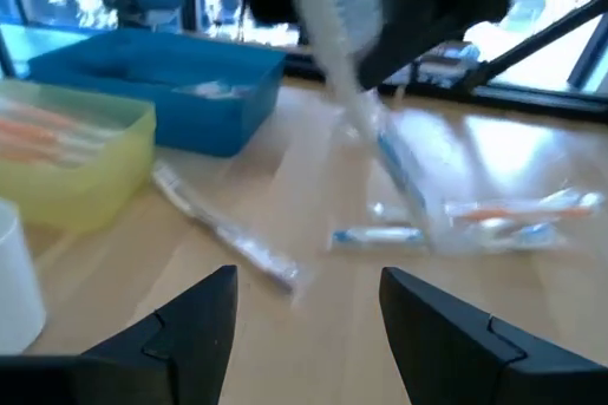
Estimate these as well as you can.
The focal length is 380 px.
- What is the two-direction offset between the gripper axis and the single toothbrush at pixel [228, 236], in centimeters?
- left 4.7 centimetres; down 6.6 centimetres
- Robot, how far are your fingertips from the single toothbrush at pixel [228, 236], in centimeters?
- 20.6 centimetres
